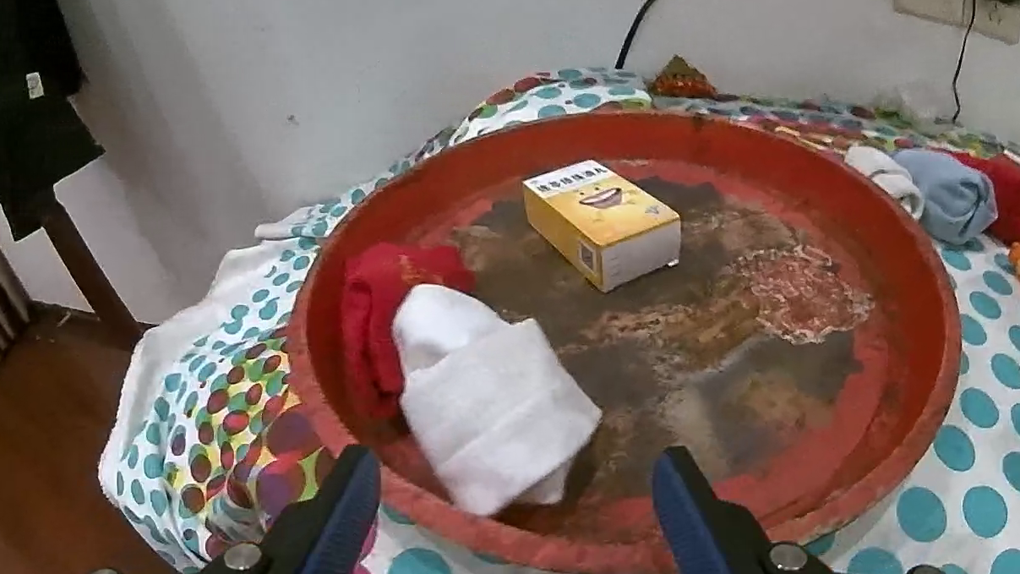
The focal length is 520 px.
How wide does the hand have to open to take the white cloth near (497,417)? (in centimeters) A rough figure will do. 5 centimetres
What's the biggest dimension of the white cloth near (497,417)? (in centimeters) A rough figure will do. 8 centimetres
Which is nearer to the camera, would you say: the white cloth near (497,417) or the red cloth near (379,276)? the white cloth
